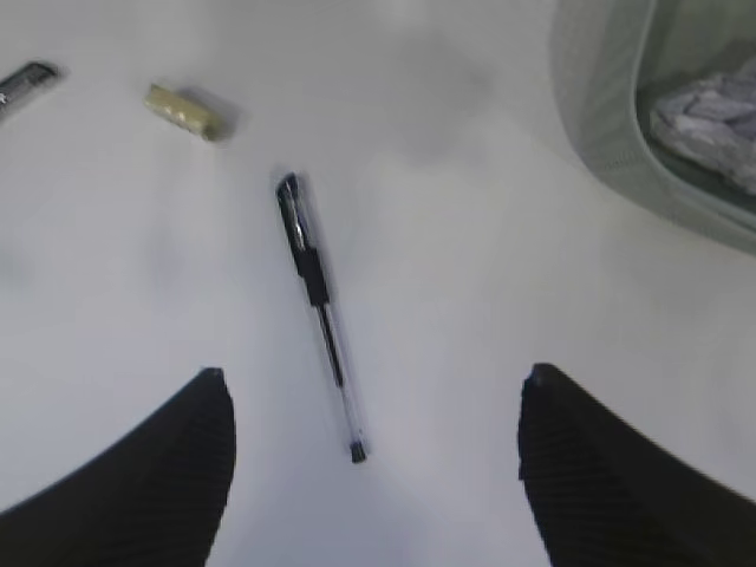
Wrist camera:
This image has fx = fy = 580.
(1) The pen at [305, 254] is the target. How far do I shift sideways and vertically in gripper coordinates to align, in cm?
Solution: Move the gripper 3.4 cm to the left and 5.0 cm down.
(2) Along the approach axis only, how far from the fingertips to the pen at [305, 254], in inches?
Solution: The pen at [305, 254]: 7.1 in.
